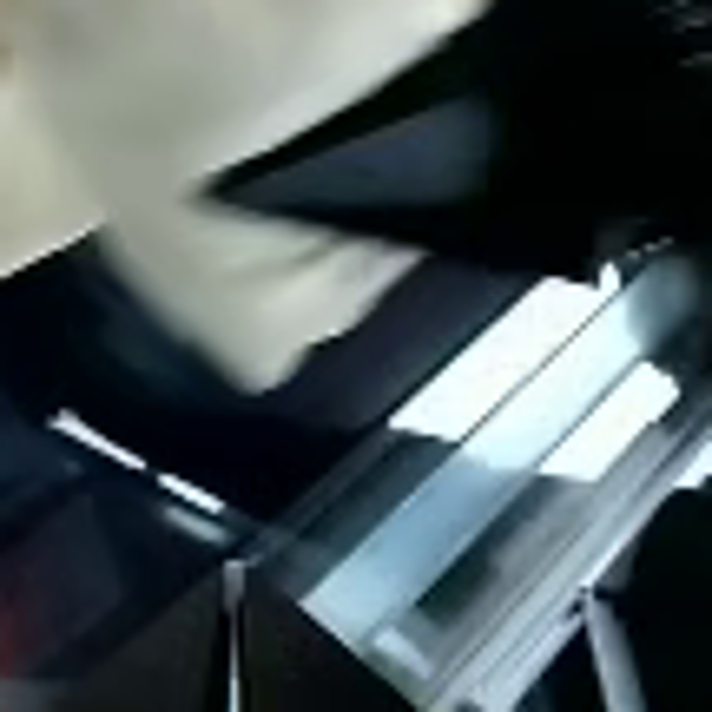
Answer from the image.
### What's the depth to pixel 385,319?
63.8 cm.

### How far back from the lens is pixel 214,412?
56.8 cm.

### Does pixel 135,623 appear deeper in the image than pixel 398,484? Return a boolean.
False

### How long would a straight line from pixel 135,623 to pixel 623,451 be?
31.9 cm.

### which of pixel 174,365 and pixel 629,629 does the camera see from farther away
Pixel 629,629.

